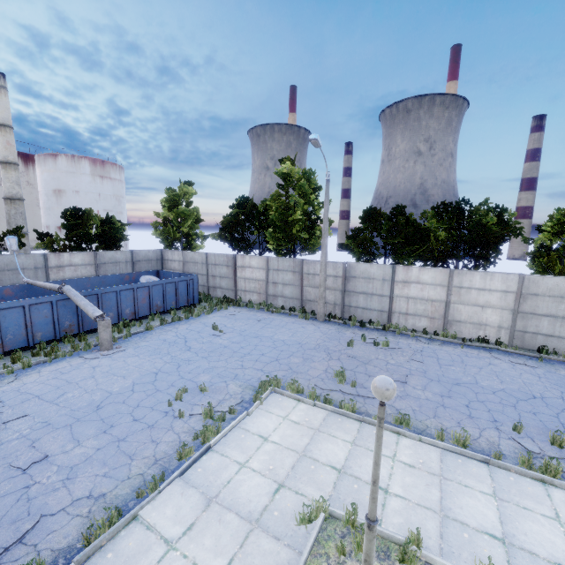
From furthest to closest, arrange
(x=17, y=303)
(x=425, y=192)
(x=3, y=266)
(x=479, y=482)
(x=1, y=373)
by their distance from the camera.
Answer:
(x=425, y=192)
(x=3, y=266)
(x=17, y=303)
(x=1, y=373)
(x=479, y=482)

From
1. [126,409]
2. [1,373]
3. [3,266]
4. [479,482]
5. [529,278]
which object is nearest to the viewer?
[479,482]

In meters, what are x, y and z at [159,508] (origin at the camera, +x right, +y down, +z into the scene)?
(-2.35, 4.32, 5.39)

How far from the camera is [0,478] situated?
237 inches

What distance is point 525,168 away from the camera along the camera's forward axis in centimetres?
7756

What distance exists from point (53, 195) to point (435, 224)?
55.7 meters

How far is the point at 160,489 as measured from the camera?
18.7 ft

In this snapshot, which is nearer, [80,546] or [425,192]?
[80,546]

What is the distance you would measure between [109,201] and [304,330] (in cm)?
4951

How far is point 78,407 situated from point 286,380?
21.7 feet

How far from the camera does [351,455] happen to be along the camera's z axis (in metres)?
6.91

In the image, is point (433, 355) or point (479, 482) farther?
point (433, 355)

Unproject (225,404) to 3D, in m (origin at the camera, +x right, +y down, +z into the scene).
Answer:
(-1.78, 3.82, 8.84)

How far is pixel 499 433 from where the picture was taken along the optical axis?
788 centimetres

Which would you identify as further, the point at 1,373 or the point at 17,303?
the point at 17,303

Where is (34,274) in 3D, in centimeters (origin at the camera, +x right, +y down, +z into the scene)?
(-1574, -48, 1795)

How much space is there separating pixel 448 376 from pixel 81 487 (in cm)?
1186

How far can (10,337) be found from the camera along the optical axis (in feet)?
38.5

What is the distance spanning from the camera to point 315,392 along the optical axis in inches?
366

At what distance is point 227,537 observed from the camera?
196 inches

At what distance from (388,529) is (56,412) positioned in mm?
9094

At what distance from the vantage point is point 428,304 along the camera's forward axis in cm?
1584

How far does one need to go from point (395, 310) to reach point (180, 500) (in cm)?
1441
